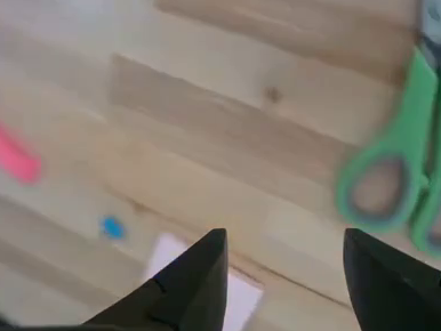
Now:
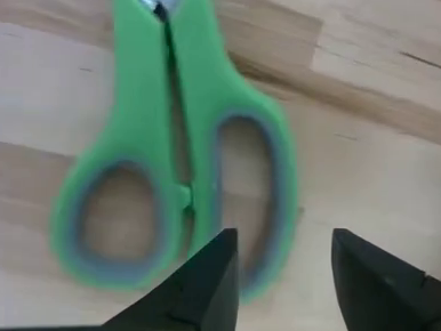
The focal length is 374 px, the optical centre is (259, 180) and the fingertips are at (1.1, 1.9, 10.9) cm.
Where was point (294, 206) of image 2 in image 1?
out of view
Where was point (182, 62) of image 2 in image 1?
out of view
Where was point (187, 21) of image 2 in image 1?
out of view
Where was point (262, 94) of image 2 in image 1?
out of view
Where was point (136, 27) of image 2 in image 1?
[420, 78]
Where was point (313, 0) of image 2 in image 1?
out of view
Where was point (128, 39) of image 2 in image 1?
[414, 86]
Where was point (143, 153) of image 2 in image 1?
[400, 154]
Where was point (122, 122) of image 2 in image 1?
[395, 134]
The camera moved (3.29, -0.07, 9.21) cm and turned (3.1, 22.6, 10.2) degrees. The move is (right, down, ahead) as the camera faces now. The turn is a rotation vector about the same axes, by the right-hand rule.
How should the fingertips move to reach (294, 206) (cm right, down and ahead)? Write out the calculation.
In image 1: out of view, so can't triangulate
Depth by eye ≈ 14.8 cm
Right of the camera = (x − centre x) × depth / focal length = (294 − 259) × 14.8 / 374 = 1.4 cm
Down from the camera = (y − centre y) × depth / focal length = (206 − 180) × 14.8 / 374 = 1.0 cm
Offset = (right, down, depth) − fingertips = (1.4, 1.0, 14.8) − (1.1, 1.9, 10.9) = (0.3, -0.9, 3.9) cm
Between the fingers? no
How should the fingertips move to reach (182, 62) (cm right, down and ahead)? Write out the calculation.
In image 1: out of view, so can't triangulate
Depth by eye ≈ 11.9 cm
Right of the camera = (x − centre x) × depth / focal length = (182 − 259) × 11.9 / 374 = -2.5 cm
Down from the camera = (y − centre y) × depth / focal length = (62 − 180) × 11.9 / 374 = -3.8 cm
Offset = (right, down, depth) − fingertips = (-2.5, -3.8, 11.9) − (1.1, 1.9, 10.9) = (-3.6, -5.7, 1.0) cm
Between the fingers? no
